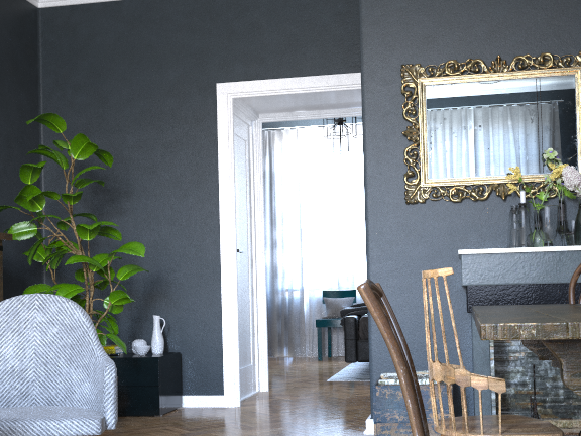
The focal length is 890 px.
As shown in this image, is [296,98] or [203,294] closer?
[203,294]

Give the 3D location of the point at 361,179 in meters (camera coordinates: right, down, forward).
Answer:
(0.85, -0.46, 10.78)

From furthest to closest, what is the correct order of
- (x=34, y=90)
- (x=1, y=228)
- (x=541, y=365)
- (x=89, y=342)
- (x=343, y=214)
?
(x=343, y=214) > (x=34, y=90) > (x=1, y=228) > (x=541, y=365) > (x=89, y=342)

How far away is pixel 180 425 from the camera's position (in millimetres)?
5361

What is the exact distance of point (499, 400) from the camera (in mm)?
2494

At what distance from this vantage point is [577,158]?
4778 mm

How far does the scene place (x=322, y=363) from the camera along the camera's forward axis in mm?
9662

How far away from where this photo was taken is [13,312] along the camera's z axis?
3.21 metres

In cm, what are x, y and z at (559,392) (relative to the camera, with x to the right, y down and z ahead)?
(141, 91, 468)

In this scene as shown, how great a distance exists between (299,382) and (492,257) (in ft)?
12.6

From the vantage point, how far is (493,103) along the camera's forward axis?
16.0 ft

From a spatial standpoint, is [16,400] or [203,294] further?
[203,294]

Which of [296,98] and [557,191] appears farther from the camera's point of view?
[296,98]

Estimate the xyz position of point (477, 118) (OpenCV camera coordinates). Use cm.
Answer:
(101, -54, 489)

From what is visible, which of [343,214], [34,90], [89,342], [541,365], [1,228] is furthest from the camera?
[343,214]

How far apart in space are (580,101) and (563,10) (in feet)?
1.66

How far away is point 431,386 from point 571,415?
2288 millimetres

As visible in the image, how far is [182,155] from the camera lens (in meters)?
6.42

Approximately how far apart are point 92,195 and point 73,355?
3.49 metres

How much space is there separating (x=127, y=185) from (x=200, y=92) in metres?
0.85

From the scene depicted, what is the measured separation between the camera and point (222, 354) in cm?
625

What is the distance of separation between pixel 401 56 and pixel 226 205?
6.05 ft

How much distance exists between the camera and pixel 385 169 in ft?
16.4
